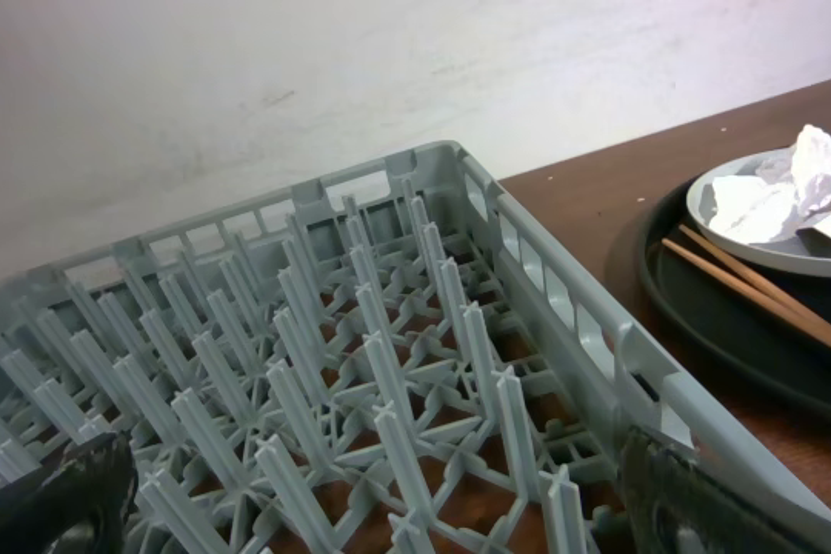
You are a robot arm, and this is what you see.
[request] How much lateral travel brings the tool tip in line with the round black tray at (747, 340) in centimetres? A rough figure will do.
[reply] 22 centimetres right.
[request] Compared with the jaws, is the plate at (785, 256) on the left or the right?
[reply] Right.
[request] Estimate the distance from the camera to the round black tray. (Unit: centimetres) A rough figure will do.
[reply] About 30 centimetres.
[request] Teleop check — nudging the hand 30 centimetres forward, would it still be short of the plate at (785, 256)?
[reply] Nope.
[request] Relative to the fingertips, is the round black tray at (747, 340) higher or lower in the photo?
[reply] Higher.
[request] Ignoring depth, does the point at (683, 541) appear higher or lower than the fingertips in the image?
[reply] Lower.
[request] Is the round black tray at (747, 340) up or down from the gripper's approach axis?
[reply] Down.
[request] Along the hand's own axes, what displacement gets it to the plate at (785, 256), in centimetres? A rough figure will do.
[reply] 27 centimetres right / 6 centimetres down / 23 centimetres forward.
